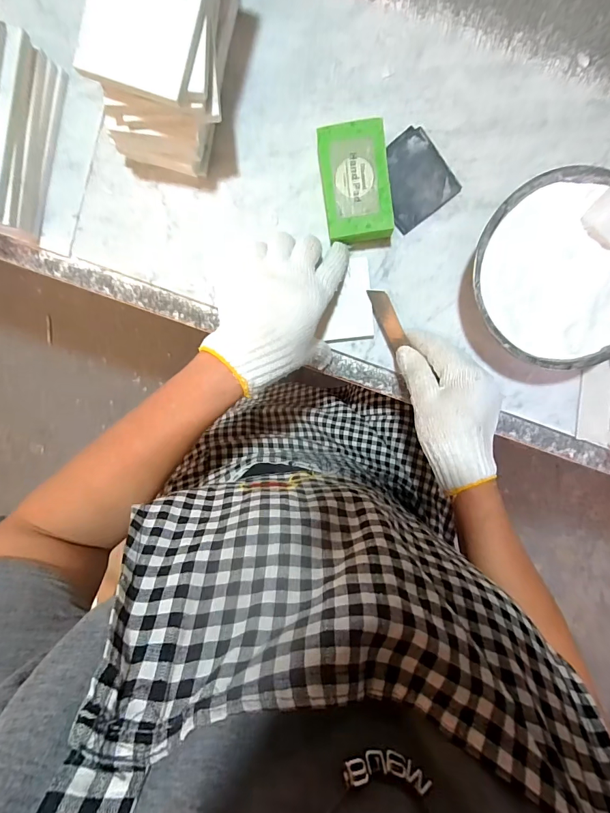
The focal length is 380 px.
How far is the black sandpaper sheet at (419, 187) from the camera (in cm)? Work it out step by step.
Edge pixels: (387, 145), (434, 213)
Physical span ≈ 7.9 cm
Span in the image = √((434 - 387)² + (213 - 145)²) = 83 px
Depth = focal length × physical span / span in the image = 380 × 7.9 / 83 = 36.2 cm
